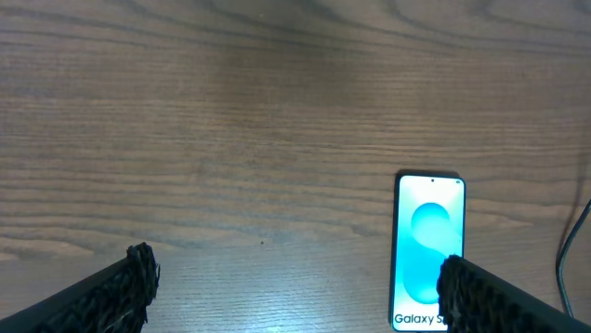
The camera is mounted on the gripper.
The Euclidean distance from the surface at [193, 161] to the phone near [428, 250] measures twenty-five centimetres.
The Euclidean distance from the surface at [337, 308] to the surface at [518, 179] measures twenty-five centimetres.
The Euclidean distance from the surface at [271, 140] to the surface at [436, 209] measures eighteen centimetres.
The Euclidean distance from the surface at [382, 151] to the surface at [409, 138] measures three centimetres.
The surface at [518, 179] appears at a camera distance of thirty-three centimetres.
